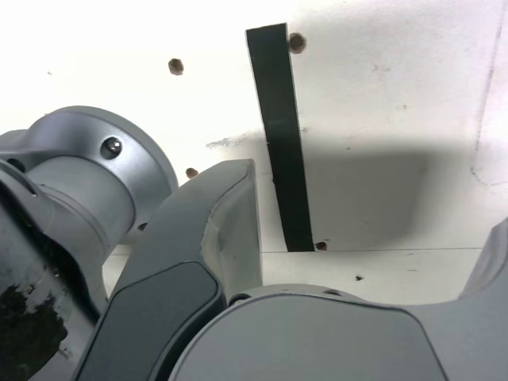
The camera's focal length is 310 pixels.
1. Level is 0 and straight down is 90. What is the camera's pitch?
54 degrees.
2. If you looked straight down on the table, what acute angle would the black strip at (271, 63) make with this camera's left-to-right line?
79 degrees.
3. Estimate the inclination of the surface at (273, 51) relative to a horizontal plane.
0 degrees.
